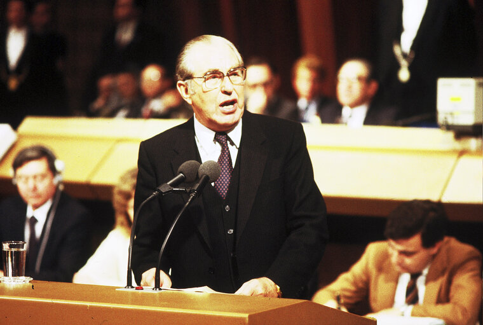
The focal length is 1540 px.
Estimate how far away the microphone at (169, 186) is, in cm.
412.1
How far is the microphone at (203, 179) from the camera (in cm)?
417.2
